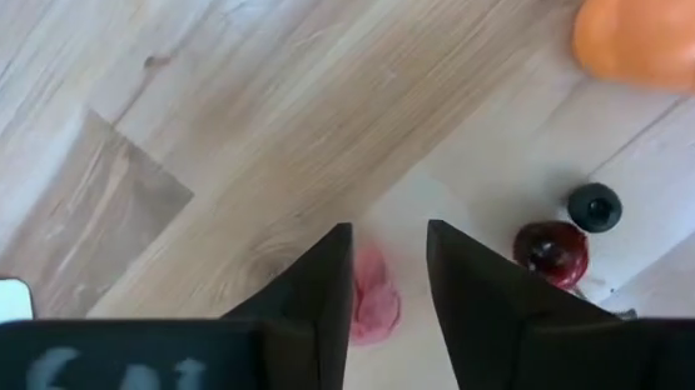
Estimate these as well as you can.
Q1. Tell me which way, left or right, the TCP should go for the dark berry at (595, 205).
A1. Right.

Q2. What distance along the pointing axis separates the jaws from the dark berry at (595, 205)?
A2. 20 mm.

